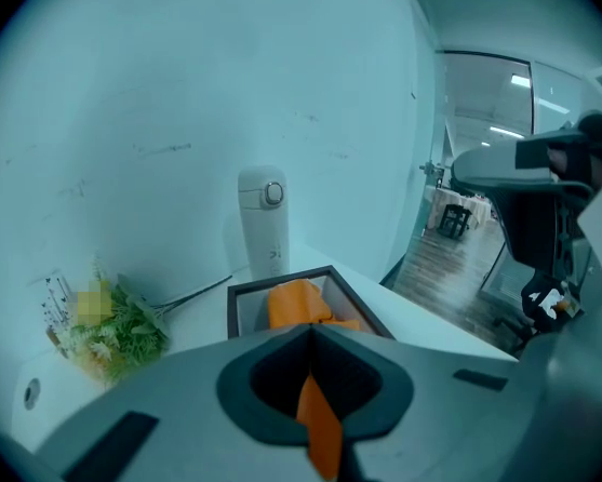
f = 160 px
Measure the box @ x=244, y=295 to point x=235, y=232, straight line. Use mm. Format: JSON
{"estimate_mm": 166}

Find the real distance, not the image one, between point x=390, y=197 and point x=249, y=286. Use mm. Format: JSON
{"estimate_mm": 799}

Between point x=383, y=330 and point x=284, y=137, what's the distance in mm? Format: JSON
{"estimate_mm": 345}

Distance from camera: which is greater, point x=292, y=137 or the box @ x=244, y=295? Format: JSON
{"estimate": "point x=292, y=137"}

